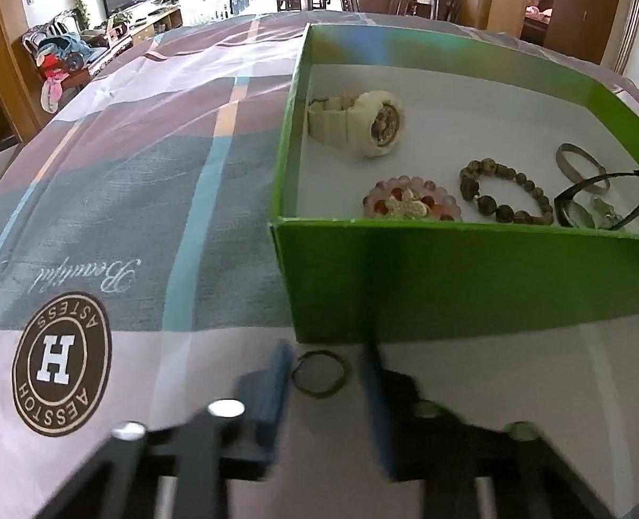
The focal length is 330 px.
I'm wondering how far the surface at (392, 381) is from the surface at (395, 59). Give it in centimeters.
~22.7 centimeters
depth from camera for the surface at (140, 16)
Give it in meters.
That's 2.765 meters.
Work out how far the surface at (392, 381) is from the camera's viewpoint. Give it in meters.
Close to 0.094 meters.
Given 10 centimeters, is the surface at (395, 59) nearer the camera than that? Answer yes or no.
no
